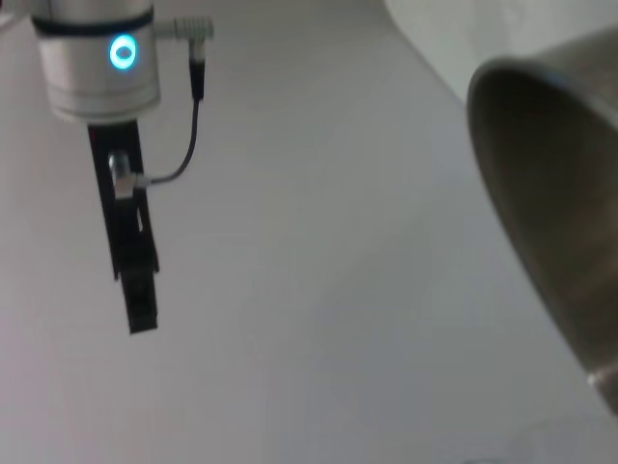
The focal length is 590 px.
* **range to the surface at (527, 304):** 52.0 centimeters
* **range to the surface at (352, 17):** 67.7 centimeters
* **range to the surface at (338, 285):** 54.3 centimeters
* **range to the surface at (434, 442):** 47.8 centimeters
* **range to the surface at (179, 237):** 58.0 centimeters
* **range to the surface at (430, 267):** 54.3 centimeters
* **measured distance the surface at (183, 248) to the surface at (352, 17):** 33.0 centimeters
* **Distance (the surface at (527, 304), the surface at (338, 285)):** 16.6 centimeters
